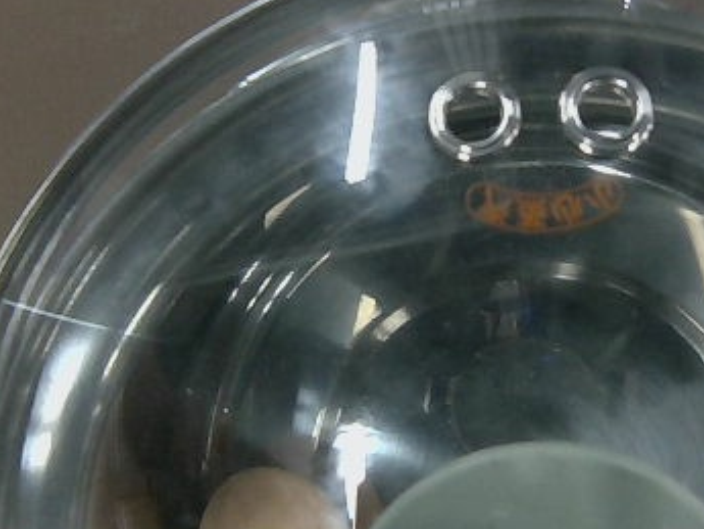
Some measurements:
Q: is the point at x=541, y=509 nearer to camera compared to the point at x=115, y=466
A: Yes
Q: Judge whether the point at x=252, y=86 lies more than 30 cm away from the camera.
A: No
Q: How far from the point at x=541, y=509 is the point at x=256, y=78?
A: The straight-line distance between the point at x=256, y=78 and the point at x=541, y=509 is 10.7 cm.
